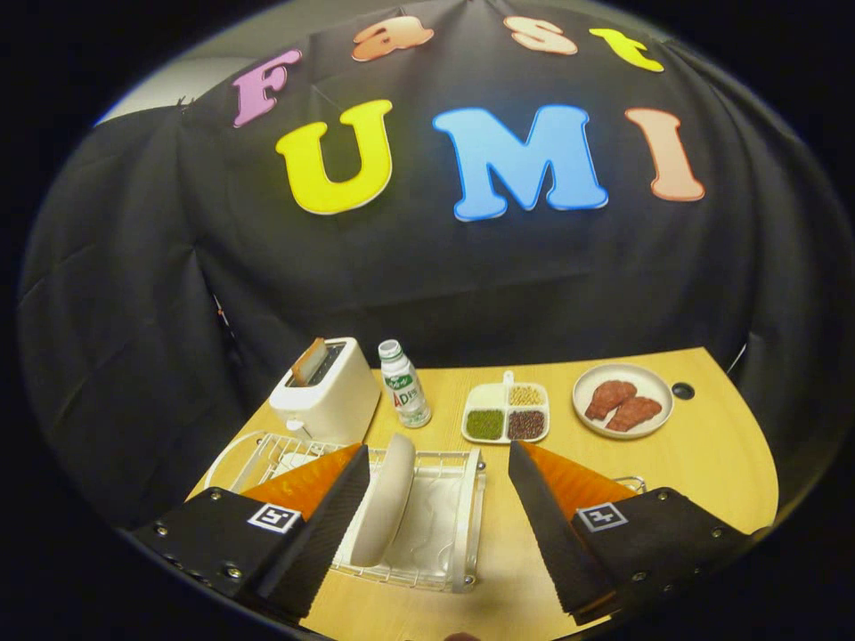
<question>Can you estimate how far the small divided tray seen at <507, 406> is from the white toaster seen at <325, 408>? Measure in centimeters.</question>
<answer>31.9 centimeters.</answer>
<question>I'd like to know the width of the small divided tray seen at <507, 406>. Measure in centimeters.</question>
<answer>15.8 centimeters.</answer>
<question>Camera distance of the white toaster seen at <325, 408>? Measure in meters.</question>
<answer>0.410 meters.</answer>
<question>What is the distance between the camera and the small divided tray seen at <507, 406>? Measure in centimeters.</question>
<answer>51.9 centimeters.</answer>
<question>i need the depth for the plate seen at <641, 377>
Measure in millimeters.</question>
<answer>495 millimeters.</answer>
